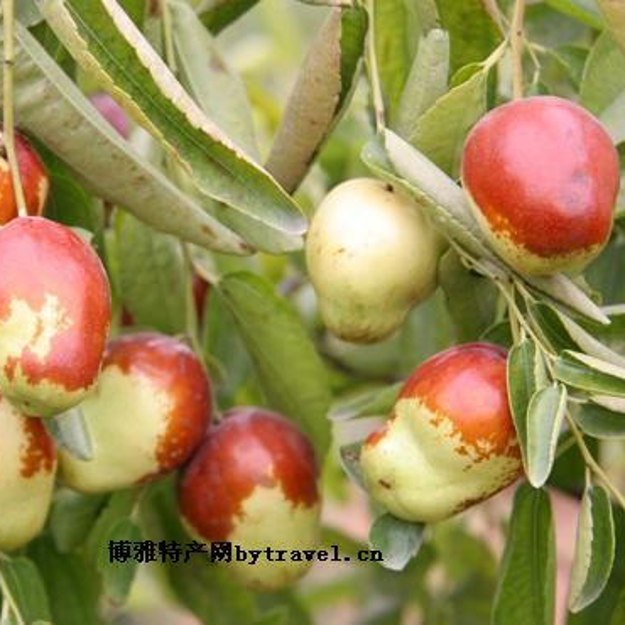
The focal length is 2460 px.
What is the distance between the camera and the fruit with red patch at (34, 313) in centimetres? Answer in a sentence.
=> It's roughly 41.7 cm from the lens.
